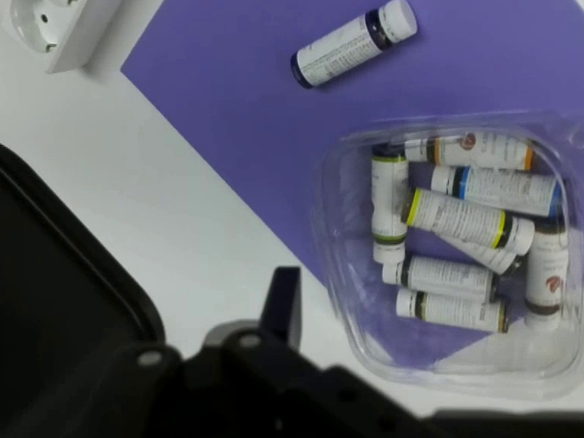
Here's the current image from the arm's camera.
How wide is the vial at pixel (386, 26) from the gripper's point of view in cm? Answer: 2.3
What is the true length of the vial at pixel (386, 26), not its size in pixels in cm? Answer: 8.0
